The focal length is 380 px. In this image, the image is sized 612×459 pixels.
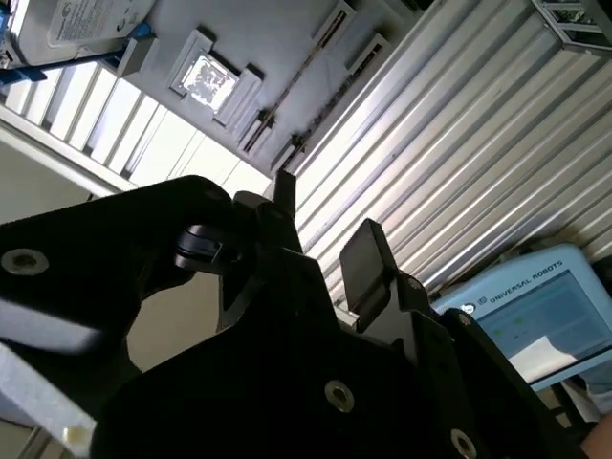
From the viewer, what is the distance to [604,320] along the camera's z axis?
1.373 ft

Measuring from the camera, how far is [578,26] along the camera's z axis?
0.859ft

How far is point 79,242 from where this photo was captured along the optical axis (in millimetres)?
75

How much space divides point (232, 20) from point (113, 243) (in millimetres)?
275

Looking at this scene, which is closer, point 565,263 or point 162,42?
point 162,42

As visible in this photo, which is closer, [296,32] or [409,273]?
[296,32]

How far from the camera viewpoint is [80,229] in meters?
0.078

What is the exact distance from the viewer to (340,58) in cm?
31.0

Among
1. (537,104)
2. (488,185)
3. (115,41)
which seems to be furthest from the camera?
(488,185)

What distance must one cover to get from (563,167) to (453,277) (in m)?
0.158

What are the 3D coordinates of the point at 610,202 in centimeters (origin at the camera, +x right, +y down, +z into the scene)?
(31.2, -2.7, 38.2)

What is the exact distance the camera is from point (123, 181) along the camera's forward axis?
37.9 cm

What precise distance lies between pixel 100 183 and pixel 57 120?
0.068 meters

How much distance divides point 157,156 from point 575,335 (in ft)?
1.650

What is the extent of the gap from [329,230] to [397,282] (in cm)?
28.9

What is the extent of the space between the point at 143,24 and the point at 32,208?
0.239m

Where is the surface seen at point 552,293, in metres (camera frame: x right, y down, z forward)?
(0.264, 0.069, 0.400)

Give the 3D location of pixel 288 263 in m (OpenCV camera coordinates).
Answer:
(-0.004, 0.008, 0.091)

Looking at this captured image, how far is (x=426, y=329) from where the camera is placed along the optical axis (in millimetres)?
91

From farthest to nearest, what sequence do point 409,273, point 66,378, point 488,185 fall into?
point 409,273, point 488,185, point 66,378

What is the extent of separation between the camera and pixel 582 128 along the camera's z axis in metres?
0.343

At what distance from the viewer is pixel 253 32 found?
0.301m

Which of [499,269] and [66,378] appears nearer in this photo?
[66,378]
